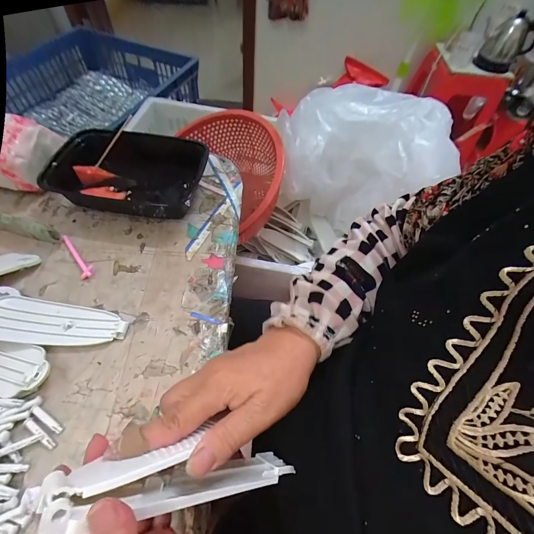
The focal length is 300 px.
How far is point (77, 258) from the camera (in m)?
0.383
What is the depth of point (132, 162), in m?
0.421
